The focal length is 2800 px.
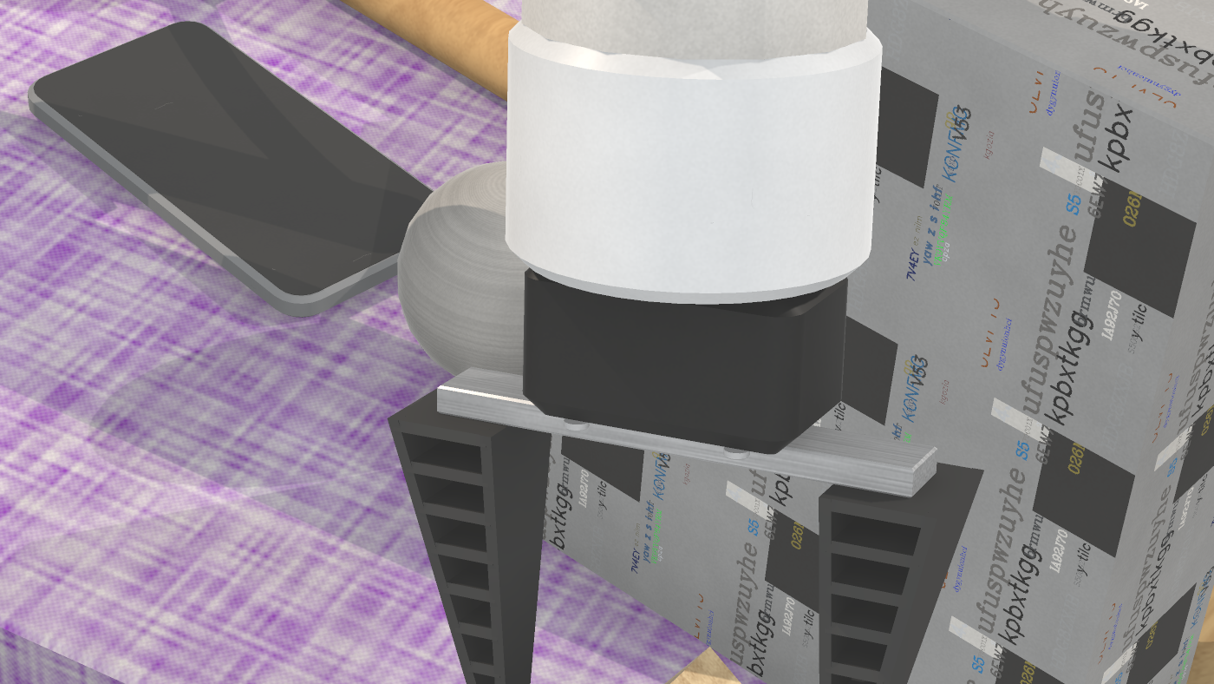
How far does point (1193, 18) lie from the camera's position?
0.592m

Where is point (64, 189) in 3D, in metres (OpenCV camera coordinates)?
(-0.171, -0.048, 0.883)

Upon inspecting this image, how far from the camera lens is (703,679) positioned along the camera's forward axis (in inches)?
23.03

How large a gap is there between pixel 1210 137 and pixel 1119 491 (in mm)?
95

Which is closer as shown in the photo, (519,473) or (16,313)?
(519,473)

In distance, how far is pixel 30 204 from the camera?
2.874 ft

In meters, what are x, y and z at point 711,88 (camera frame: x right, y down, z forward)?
(0.019, -0.045, 0.499)

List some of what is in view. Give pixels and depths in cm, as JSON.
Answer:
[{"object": "phone", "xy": [238, 164], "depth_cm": 88.5}]

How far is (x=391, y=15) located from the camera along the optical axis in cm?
94.5

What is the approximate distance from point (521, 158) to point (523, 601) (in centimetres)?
10.7

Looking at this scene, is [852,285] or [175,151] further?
[175,151]

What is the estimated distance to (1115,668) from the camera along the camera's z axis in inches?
26.31

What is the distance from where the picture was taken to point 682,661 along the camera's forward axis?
74.0cm

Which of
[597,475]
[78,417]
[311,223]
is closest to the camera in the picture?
[597,475]

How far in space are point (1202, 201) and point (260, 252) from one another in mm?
364

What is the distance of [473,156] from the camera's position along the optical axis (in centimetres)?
91.0

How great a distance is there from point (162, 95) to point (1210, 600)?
14.98 inches

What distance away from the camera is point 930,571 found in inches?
21.10
